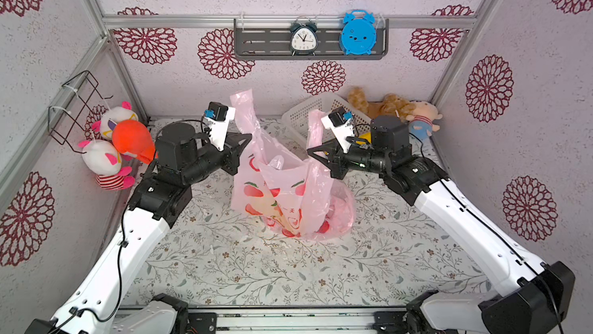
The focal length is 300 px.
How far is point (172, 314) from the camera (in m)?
0.63
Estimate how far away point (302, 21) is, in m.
0.93
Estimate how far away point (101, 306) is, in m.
0.40
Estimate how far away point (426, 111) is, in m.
1.16
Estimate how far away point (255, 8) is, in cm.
93.0
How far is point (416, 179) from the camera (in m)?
0.52
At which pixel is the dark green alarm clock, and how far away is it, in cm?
(303, 39), 91.8 cm
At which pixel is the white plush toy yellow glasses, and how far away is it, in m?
(112, 116), 0.972 m
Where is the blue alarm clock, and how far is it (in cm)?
(358, 33), 91.5 cm
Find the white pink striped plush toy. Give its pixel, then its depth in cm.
(100, 157), 83.9 cm
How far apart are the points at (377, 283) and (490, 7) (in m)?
0.88
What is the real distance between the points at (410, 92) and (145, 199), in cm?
107.5
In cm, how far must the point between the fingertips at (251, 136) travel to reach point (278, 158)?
8.5
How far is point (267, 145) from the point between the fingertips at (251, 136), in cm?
8.5
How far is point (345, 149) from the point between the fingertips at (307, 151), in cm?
10.3
